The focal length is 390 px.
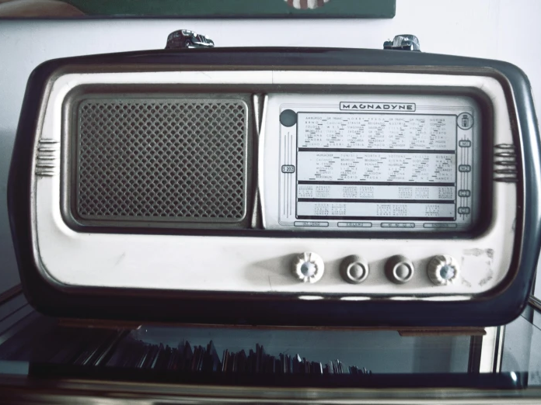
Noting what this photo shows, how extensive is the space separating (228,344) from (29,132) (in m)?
0.37

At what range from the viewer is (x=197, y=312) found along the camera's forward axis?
47 cm

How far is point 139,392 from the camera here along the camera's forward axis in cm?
38

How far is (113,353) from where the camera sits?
0.50m

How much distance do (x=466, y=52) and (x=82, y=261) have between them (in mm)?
796

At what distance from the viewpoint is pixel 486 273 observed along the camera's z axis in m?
0.47

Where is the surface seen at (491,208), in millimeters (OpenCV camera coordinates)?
(264, 7, 468)

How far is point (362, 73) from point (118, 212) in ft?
1.13

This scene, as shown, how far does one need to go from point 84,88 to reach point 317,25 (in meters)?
0.50

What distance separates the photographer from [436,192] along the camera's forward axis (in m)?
0.48

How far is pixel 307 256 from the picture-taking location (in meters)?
0.46

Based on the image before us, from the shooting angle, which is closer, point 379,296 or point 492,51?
point 379,296

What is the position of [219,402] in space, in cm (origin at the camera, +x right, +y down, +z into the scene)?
(-5, 19, 38)

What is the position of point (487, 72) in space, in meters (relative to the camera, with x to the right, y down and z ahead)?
(0.26, -0.16, 0.47)

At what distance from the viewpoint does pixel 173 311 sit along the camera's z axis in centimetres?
47

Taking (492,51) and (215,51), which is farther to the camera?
(492,51)

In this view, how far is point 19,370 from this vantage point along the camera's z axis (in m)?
0.43

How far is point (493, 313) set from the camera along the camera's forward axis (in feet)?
1.55

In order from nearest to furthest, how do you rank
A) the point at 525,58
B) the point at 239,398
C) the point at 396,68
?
the point at 239,398, the point at 396,68, the point at 525,58

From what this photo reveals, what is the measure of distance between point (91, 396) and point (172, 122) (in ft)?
1.02

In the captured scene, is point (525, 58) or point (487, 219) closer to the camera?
point (487, 219)

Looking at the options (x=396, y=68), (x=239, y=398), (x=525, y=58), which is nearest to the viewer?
(x=239, y=398)

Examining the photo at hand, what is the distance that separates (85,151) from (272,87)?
0.24 m
